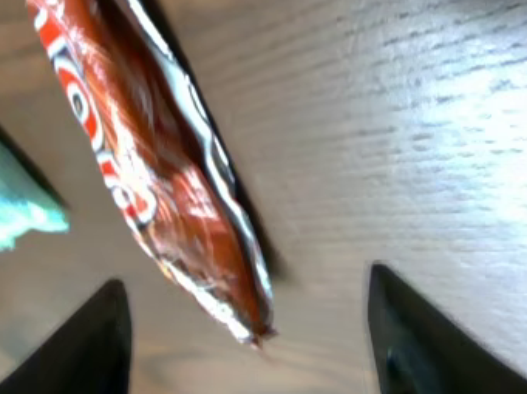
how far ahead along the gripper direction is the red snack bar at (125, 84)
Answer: 0.070 metres
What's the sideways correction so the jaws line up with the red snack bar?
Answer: left: 0.033 metres
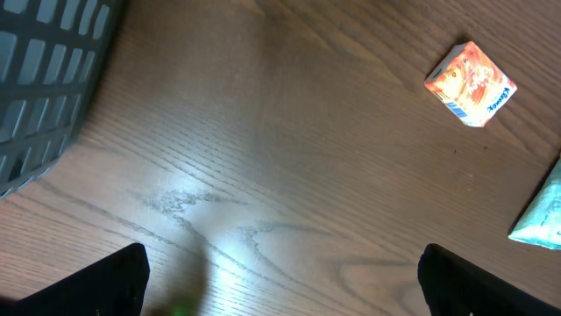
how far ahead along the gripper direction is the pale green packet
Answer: 0.212 metres
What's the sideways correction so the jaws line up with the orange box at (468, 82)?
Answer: right: 0.184 metres
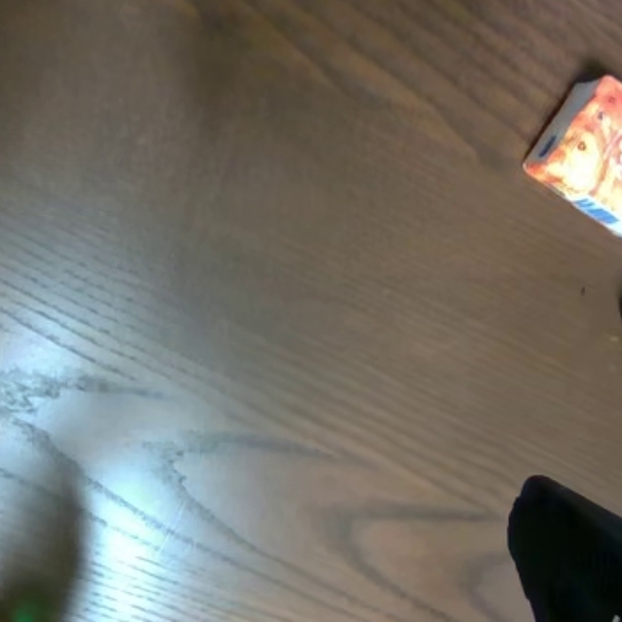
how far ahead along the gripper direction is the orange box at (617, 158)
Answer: 0.213 metres
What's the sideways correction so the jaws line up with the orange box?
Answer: right: 0.188 metres
